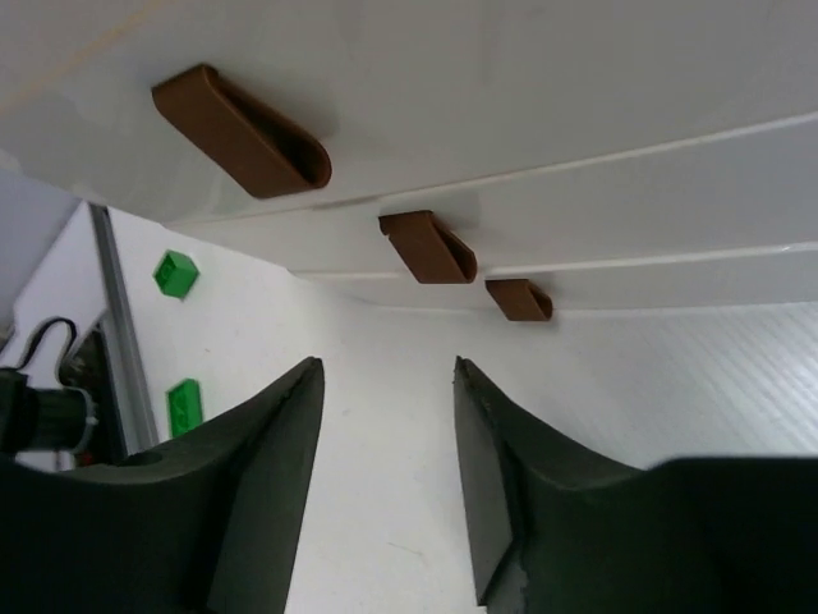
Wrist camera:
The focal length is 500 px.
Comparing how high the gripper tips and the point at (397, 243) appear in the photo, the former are lower.
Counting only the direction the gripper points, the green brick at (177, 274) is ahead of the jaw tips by 0.235 m.
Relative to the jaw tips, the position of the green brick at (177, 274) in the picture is higher.
